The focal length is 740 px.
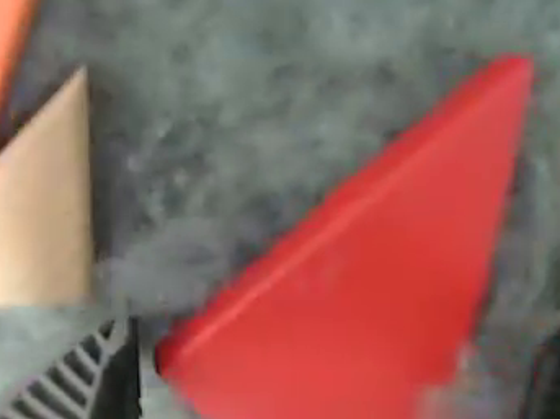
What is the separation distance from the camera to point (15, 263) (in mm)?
103

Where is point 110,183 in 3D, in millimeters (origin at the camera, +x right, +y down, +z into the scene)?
(-26, -4, 109)

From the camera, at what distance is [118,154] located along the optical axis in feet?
0.354

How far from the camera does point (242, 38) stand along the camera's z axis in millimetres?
104

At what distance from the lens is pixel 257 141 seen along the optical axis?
0.110 metres

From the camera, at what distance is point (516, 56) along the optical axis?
10.7 centimetres

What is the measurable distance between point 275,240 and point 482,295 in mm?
34

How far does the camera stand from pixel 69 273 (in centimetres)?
10.6

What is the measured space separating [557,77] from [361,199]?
1.32 inches

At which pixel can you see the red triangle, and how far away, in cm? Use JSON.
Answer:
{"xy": [351, 372], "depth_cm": 11.8}

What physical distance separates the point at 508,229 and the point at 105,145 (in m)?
0.064

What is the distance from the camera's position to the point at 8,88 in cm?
10.1

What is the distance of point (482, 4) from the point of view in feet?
0.349

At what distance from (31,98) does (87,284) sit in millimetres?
28

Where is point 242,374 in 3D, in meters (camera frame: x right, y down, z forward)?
(-0.006, 0.026, 0.115)
